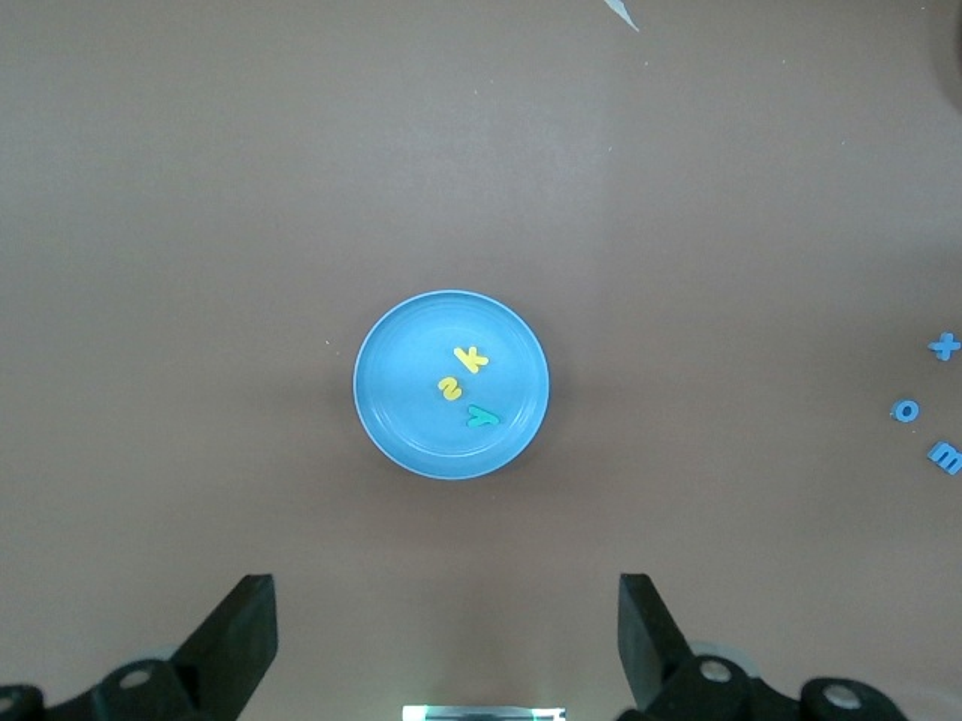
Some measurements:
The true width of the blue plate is 7.8 inches.
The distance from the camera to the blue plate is 23.9 inches.
